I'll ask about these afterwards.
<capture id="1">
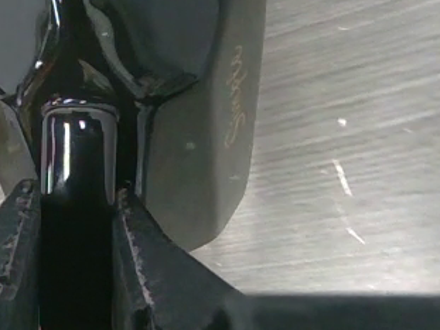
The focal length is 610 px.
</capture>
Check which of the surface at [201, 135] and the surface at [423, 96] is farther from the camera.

surface at [423, 96]

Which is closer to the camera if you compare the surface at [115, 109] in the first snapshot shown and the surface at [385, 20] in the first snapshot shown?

surface at [115, 109] in the first snapshot shown

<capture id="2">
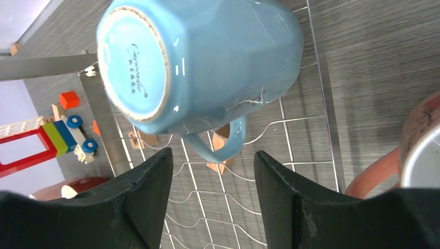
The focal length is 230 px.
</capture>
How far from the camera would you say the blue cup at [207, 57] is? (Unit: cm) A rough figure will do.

9

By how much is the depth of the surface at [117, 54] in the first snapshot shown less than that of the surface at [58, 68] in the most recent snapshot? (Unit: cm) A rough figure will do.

14

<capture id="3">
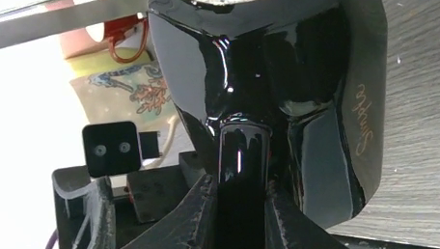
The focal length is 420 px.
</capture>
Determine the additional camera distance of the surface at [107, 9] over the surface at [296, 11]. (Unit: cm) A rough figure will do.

28

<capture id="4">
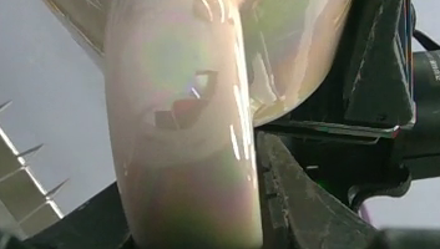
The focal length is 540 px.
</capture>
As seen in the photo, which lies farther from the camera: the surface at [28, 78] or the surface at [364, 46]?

surface at [28, 78]

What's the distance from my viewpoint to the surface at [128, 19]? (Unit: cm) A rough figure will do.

8

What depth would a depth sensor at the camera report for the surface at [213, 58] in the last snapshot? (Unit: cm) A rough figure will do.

8

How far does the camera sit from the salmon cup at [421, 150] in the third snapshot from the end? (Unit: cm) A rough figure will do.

10

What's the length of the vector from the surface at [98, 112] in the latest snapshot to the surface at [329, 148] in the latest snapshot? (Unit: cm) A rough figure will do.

54

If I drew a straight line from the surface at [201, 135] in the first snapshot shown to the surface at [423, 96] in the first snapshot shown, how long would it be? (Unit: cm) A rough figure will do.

17

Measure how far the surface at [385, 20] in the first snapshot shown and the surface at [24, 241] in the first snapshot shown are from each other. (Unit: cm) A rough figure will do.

22

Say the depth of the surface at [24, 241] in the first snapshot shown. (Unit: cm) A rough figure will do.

10

